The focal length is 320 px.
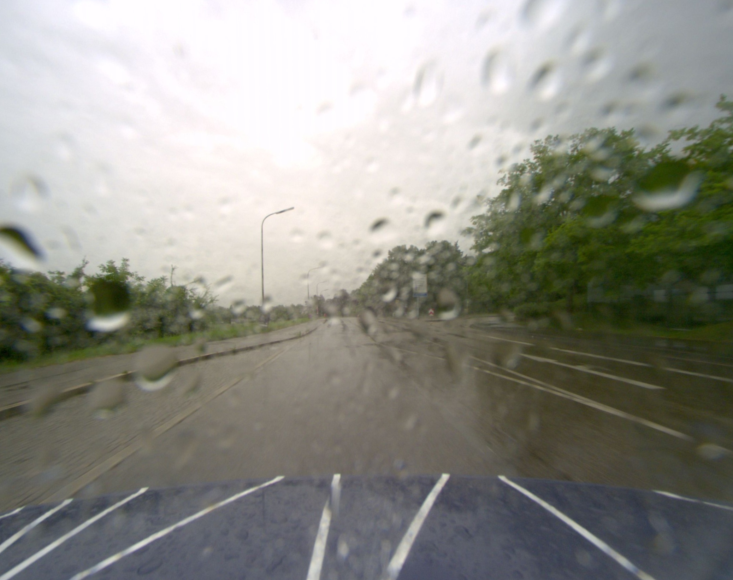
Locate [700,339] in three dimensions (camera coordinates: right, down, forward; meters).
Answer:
(11.77, 1.84, 12.55)

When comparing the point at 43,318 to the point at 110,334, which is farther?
the point at 110,334

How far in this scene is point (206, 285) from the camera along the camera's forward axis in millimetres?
21108

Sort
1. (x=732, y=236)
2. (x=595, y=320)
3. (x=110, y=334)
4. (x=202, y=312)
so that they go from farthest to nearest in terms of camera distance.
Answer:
(x=202, y=312)
(x=595, y=320)
(x=110, y=334)
(x=732, y=236)

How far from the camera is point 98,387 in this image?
6600mm

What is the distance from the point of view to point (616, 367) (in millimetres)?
18909

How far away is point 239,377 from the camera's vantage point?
7.74m

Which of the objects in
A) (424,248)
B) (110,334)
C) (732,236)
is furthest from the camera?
(424,248)

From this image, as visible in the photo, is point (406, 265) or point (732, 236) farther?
point (406, 265)

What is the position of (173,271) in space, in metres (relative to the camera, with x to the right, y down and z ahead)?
(-13.01, -1.19, 20.47)

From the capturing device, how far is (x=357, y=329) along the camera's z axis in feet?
80.8

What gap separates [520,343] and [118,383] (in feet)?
43.7

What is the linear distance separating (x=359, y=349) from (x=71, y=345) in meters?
13.2

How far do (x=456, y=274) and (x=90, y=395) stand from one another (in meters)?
67.2

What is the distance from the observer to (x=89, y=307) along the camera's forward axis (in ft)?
43.9

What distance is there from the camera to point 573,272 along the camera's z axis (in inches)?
774

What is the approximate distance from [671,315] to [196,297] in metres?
32.4

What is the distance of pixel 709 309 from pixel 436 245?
48.4 meters

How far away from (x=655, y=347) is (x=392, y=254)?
69.8m

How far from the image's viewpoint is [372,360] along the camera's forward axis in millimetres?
9447

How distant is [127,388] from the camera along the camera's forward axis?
7205 millimetres

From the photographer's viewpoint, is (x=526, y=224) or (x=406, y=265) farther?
(x=406, y=265)

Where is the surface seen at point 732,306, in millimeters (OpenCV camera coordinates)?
(20867, 1064, 20594)
